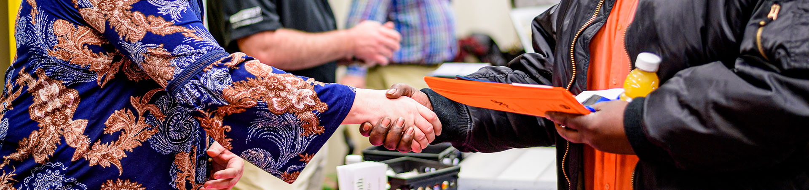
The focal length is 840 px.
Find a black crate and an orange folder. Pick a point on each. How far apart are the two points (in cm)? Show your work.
Black crate: pixel (424, 153), depth: about 229.2 cm
Orange folder: pixel (508, 96), depth: about 135.9 cm
Gap in the image plane: about 19.4 cm
Depth gap = 229.2 - 135.9 = 93.3 cm
Total distance = sqrt(gap in the image plane^2 + depth gap^2) = sqrt(19.4^2 + 93.3^2) = 95.3 cm
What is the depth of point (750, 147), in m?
1.291
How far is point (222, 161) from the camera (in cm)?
176.9
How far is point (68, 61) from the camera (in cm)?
152.0
